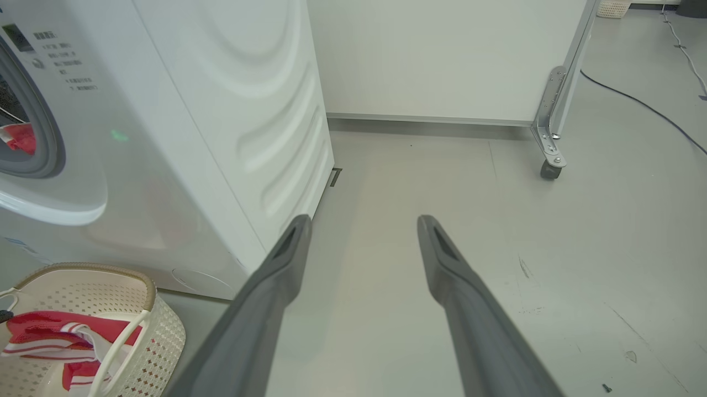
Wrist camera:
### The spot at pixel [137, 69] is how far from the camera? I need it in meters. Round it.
About 0.23 meters from the camera.

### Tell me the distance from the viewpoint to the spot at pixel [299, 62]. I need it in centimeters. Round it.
The depth is 54 centimeters.

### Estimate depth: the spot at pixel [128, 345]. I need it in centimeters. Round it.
I'd estimate 39 centimeters.

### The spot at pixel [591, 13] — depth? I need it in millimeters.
I'd say 577 millimeters.

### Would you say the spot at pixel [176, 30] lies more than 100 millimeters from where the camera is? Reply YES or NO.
YES

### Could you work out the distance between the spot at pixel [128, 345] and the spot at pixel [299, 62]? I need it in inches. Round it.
roughly 22 inches

